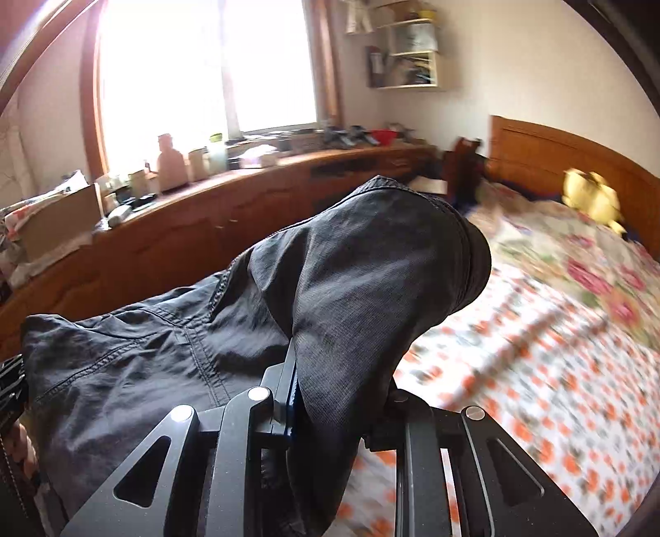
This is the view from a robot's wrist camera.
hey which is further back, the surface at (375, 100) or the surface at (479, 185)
the surface at (375, 100)
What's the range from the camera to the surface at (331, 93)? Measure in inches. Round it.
50 inches
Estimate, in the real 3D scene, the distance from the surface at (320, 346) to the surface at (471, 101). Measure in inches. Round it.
76 inches
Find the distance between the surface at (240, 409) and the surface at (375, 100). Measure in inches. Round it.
82 inches
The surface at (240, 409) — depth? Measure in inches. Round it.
3 inches
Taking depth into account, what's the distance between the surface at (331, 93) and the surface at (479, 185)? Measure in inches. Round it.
42 inches
